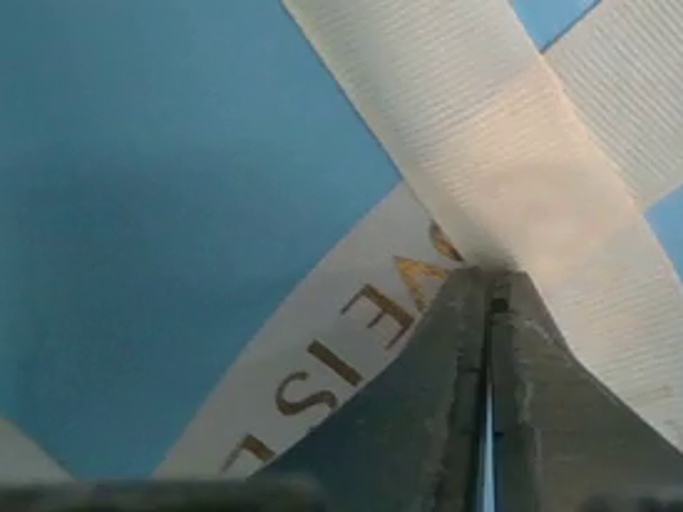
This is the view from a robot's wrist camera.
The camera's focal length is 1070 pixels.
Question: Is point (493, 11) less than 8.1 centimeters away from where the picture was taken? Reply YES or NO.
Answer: NO

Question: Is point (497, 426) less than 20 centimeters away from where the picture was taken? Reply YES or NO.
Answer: YES

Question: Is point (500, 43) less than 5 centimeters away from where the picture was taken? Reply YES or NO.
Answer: NO

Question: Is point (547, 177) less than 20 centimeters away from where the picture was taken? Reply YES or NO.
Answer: YES

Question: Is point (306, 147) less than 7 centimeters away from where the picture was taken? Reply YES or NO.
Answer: NO

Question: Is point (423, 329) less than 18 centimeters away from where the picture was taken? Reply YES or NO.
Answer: YES

